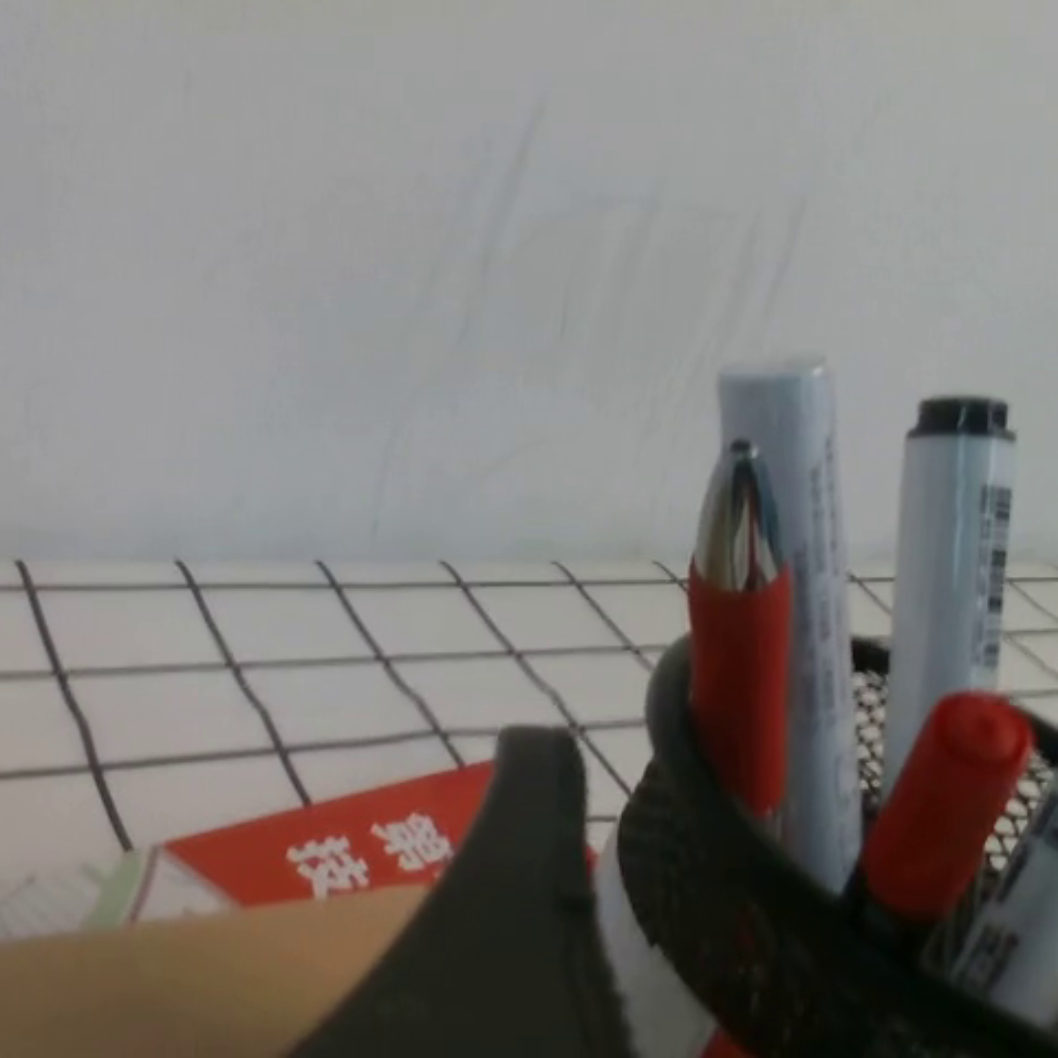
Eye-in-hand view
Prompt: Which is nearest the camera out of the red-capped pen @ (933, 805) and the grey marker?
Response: The red-capped pen is the nearer one.

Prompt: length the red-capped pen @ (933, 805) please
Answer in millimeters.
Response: Roughly 27 millimetres at its longest.

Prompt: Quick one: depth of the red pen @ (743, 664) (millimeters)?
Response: Approximately 160 millimetres.

